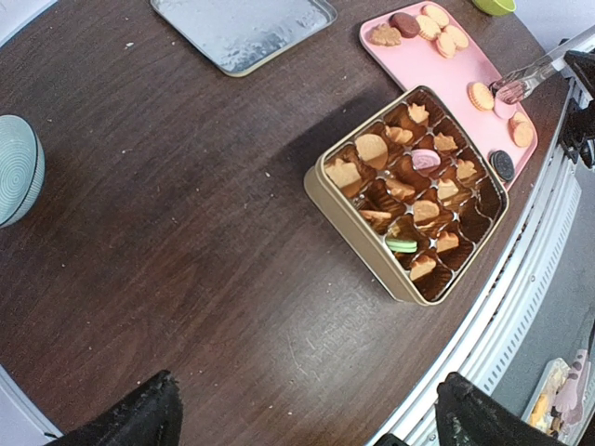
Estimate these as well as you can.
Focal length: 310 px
Ignoring the half of the frame that the pink cookie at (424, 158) is missing from, which half remains to look at, right or left?
Right.
If the pink tray at (414, 62) gets towed away from the middle of the image, which side goes first, right or left?
Right.
Splitting the photo down the middle, which half would be wrong to throw away if the pink cookie is needed, left or right?
Right.
